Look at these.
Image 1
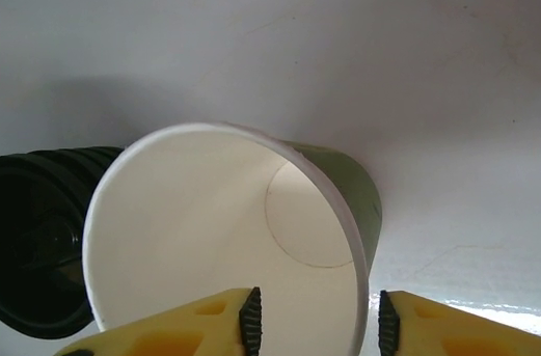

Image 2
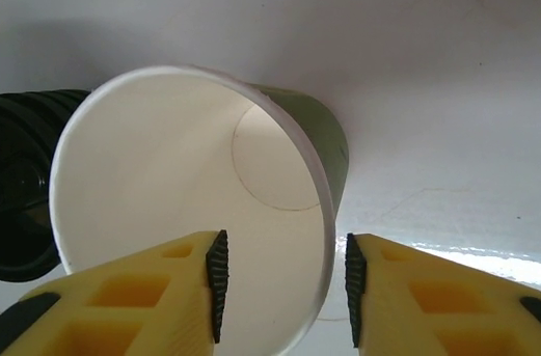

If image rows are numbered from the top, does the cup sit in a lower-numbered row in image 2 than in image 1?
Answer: yes
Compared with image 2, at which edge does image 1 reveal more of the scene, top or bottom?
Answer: top
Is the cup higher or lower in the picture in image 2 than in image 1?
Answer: higher
